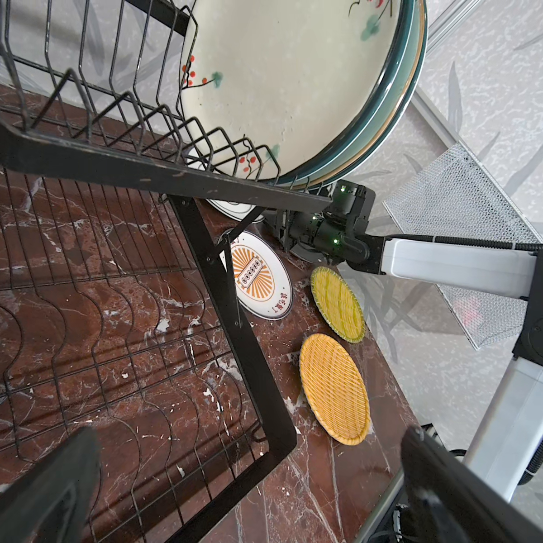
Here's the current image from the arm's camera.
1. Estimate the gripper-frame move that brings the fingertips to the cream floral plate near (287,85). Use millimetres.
right: 31 / up: 102 / forward: 221
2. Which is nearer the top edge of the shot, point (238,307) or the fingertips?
point (238,307)
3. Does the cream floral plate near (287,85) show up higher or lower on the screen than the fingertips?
higher
